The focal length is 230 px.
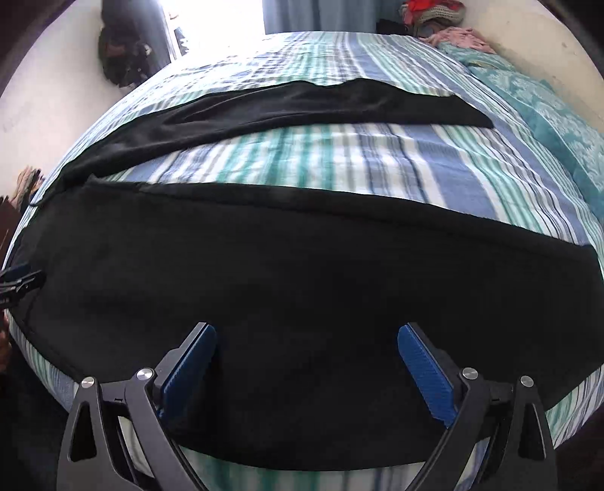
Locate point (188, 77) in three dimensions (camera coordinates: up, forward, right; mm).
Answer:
(560, 479, -360)

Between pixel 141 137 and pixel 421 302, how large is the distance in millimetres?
402

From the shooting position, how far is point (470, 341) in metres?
0.093

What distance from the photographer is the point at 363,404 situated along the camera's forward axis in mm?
86

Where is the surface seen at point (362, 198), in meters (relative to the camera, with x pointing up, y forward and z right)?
(0.041, 0.148, 0.038)

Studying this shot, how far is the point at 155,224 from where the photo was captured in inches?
5.79

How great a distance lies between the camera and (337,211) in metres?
0.144

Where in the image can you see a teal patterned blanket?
(535,110)

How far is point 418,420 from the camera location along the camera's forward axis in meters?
0.079

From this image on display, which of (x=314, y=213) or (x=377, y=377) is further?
(x=314, y=213)

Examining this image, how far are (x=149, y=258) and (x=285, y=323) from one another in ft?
0.339

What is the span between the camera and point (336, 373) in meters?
0.094

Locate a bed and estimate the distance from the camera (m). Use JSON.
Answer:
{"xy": [339, 159], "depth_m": 0.184}

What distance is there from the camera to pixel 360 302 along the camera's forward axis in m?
0.111

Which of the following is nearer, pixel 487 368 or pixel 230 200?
pixel 487 368

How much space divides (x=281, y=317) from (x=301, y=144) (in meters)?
0.165

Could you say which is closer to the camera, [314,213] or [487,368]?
[487,368]

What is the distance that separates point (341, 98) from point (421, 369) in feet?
1.103

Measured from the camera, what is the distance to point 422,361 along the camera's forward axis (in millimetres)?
79
